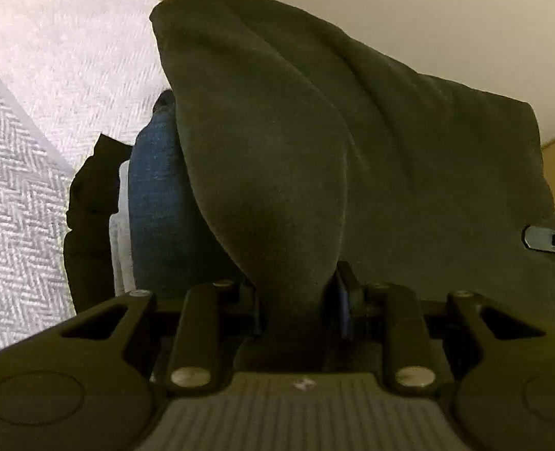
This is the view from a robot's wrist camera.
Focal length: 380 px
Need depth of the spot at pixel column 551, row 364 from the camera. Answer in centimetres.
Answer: approximately 5.7 centimetres
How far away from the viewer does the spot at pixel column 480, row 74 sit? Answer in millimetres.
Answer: approximately 1026 millimetres
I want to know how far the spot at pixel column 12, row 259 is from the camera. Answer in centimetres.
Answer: approximately 25.9 centimetres
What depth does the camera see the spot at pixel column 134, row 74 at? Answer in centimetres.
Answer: approximately 35.0 centimetres
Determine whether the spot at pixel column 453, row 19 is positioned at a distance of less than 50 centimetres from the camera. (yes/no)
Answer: no
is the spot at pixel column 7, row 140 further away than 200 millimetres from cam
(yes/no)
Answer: yes
